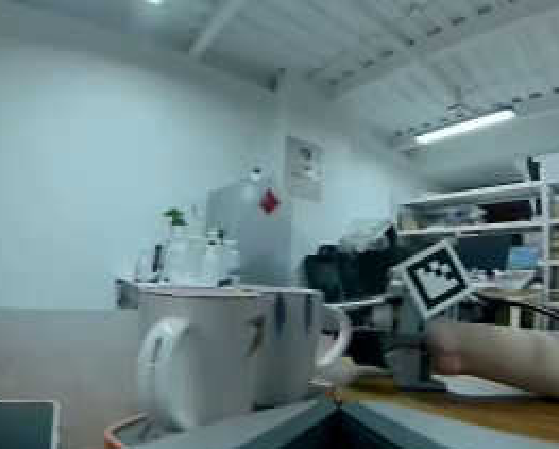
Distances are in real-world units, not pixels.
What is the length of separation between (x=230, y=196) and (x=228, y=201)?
0.04 meters

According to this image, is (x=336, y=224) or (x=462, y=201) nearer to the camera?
(x=462, y=201)

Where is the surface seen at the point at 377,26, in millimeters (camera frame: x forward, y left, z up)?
(2472, -791, 1726)

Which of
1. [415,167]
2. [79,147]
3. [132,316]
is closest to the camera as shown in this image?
[132,316]

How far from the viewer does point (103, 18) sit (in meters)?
2.42

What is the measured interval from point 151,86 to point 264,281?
191.5 centimetres

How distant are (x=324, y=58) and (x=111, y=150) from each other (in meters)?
2.13

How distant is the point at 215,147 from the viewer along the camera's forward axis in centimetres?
291.5

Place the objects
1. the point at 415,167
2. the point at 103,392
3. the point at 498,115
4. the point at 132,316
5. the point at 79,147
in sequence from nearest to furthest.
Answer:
the point at 103,392 → the point at 132,316 → the point at 79,147 → the point at 498,115 → the point at 415,167

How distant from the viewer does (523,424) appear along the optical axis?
0.647ft

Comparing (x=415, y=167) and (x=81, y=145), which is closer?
(x=81, y=145)

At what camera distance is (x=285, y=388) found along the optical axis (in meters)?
0.24

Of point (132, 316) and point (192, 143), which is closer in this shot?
point (132, 316)

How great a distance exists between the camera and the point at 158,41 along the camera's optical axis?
270.5 centimetres

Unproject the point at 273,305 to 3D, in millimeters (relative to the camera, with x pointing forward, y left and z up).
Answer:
(239, 6, -61)

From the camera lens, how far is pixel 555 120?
291.7cm

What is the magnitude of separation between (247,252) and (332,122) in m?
2.04

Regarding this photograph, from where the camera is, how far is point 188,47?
2.87m

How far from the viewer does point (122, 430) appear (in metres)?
0.17

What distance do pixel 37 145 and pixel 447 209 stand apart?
367.1 cm

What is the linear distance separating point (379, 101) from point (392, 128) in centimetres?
72.8

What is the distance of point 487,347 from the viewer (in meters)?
0.28

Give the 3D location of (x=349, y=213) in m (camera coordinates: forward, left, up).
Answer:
(3.622, -0.800, 0.128)
